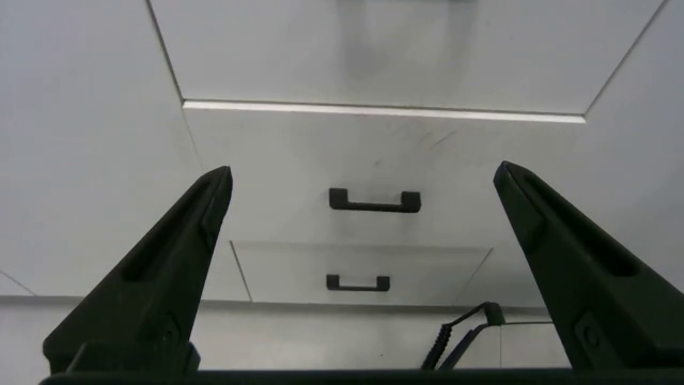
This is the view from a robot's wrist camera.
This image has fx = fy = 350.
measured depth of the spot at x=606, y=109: 0.318m
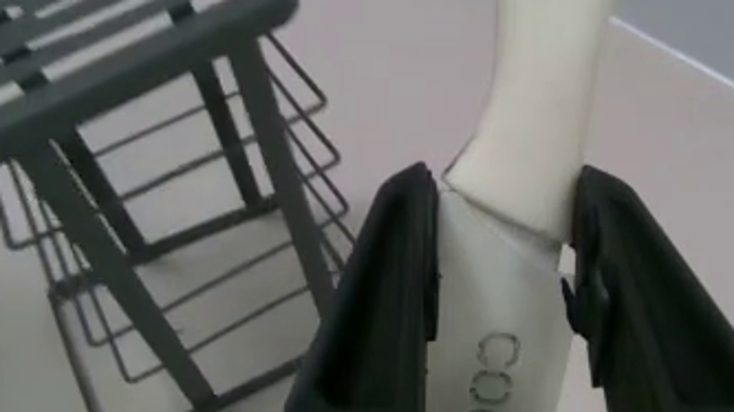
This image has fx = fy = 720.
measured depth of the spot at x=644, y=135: 0.464m
